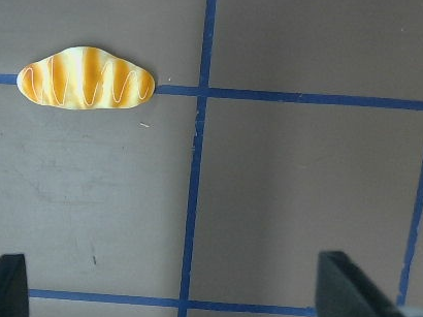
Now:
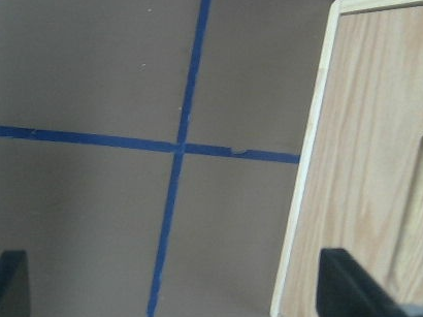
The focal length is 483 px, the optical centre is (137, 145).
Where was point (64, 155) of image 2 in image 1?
[327, 115]
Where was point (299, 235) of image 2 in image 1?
out of view
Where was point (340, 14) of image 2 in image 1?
out of view
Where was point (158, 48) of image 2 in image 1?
[416, 12]
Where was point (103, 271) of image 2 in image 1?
[361, 221]
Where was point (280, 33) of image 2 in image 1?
out of view
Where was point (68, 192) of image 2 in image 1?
[330, 149]
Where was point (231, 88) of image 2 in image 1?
out of view
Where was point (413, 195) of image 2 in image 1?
out of view
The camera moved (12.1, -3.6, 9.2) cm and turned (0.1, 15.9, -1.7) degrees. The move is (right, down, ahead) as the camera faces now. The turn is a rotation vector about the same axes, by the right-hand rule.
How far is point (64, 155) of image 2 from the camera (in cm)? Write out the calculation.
In image 1: (327, 115)
Lens distortion: small
Without the rotation = (327, 115) rotated by (-0.1, -15.9, 1.7) degrees = (185, 121)
Parallax in x = 185 - 64 = 121 px
Pixels from centre = 185 - 137 = 48 px
Depth = (focal length × move right - pixels from centre × move ahead) / parallax = (483 × 12.1 - 48 × 9.2) / 121 = (5844.3 - 441.6) / 121 = 5402.7 / 121 = 44.7 cm
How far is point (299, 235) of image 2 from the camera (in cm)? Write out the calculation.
In image 1: out of view, so can't triangulate
Depth ≈ 49.3 cm
